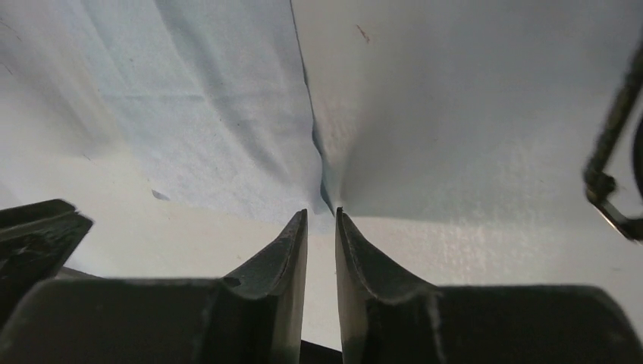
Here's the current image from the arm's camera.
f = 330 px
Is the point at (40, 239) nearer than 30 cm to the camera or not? yes
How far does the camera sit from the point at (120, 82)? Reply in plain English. Close to 17.0 cm.
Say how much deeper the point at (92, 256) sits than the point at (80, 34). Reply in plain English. It's 21.0 cm deeper.
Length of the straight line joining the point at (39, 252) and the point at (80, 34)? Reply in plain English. It comes to 11.5 cm.
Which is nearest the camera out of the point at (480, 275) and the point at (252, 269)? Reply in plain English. the point at (252, 269)
